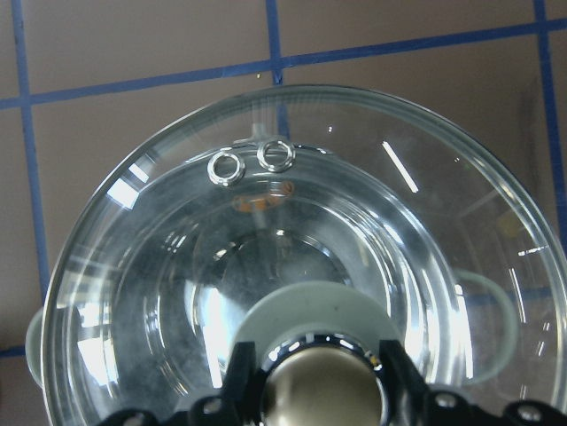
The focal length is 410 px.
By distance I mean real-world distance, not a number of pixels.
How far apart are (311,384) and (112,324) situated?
0.119m

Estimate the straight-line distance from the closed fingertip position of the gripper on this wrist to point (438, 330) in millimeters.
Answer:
87

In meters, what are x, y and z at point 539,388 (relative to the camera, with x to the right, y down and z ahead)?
(0.116, 0.082, 0.188)

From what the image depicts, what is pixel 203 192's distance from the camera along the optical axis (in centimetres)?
20.7

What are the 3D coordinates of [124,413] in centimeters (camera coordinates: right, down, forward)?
(-4.2, 5.1, 10.3)

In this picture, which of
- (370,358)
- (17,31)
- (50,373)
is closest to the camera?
(370,358)

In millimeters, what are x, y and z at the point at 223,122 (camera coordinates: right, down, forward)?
(-31, -42, 197)

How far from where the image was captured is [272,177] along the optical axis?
8.06 inches

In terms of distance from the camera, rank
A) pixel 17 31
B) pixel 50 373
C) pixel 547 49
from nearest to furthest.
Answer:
pixel 50 373 < pixel 547 49 < pixel 17 31

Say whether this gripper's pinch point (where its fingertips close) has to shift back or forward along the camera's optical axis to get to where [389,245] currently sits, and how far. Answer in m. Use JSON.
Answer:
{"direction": "forward", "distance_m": 0.058}

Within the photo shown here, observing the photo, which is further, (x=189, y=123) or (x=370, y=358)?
(x=189, y=123)

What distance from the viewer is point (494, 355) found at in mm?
201

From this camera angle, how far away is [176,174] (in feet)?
0.658

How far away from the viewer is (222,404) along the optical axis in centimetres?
11.0

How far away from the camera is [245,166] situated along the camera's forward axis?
0.202m

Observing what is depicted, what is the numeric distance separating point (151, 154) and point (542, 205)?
33.6cm

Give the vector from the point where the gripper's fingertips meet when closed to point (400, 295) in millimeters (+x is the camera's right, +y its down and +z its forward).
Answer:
(50, -14, 65)

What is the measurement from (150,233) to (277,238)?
7.0 cm

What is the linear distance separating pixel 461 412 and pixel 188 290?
154 millimetres

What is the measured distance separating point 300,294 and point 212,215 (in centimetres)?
8.1

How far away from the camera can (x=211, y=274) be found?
0.228 m

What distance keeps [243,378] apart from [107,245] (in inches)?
4.14

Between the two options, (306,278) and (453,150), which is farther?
(306,278)

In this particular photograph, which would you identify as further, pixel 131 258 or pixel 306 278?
pixel 306 278

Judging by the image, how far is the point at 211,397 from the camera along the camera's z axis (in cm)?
11.4

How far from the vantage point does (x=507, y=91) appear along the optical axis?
0.365m

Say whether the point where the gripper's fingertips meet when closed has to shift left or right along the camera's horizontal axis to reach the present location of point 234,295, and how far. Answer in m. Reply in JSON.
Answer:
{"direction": "left", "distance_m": 0.042}
